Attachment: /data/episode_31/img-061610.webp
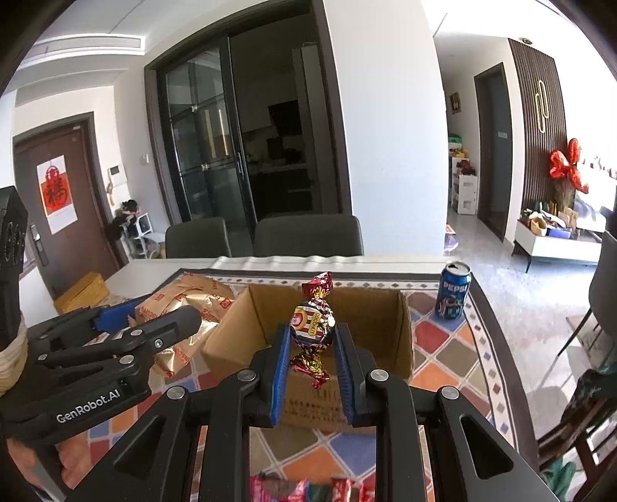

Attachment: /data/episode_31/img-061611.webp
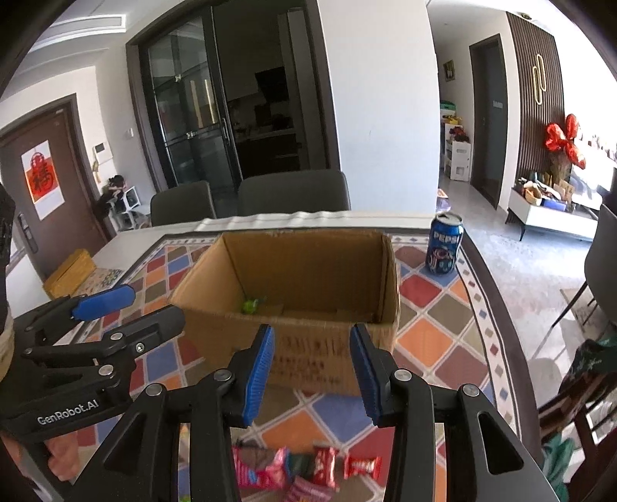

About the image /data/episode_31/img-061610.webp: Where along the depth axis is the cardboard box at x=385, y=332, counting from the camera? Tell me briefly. 33.0cm from the camera.
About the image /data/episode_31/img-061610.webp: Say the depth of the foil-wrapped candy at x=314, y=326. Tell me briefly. Estimated at 11.1cm.
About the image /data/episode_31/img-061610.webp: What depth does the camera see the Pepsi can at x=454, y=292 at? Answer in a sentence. That's 37.9cm.
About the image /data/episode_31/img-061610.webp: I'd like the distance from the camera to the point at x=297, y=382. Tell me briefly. About 20.8cm from the camera.
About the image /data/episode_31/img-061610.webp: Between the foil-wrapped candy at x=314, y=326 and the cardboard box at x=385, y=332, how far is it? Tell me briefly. About 25.4cm.
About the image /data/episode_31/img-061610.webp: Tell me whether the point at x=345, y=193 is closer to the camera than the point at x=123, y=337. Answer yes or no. No.
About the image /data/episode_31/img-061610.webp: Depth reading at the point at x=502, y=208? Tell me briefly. About 211.5cm.
